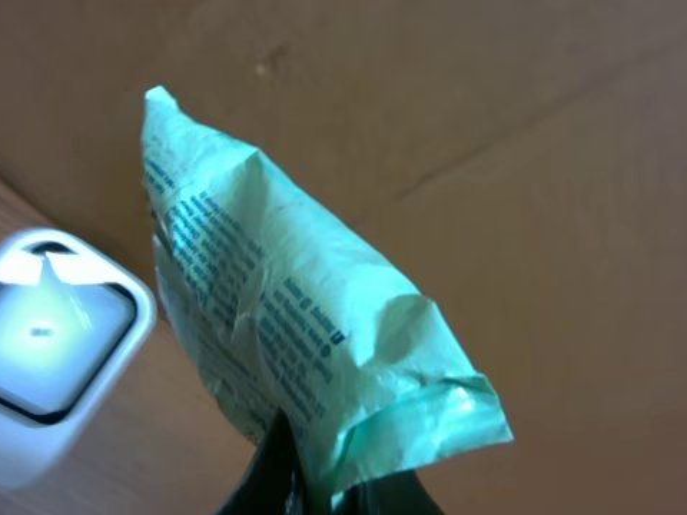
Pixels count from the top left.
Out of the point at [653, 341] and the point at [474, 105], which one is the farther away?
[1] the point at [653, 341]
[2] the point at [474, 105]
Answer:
1
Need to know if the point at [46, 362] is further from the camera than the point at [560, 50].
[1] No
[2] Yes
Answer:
2
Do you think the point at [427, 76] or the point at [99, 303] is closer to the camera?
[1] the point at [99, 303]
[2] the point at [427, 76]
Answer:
2
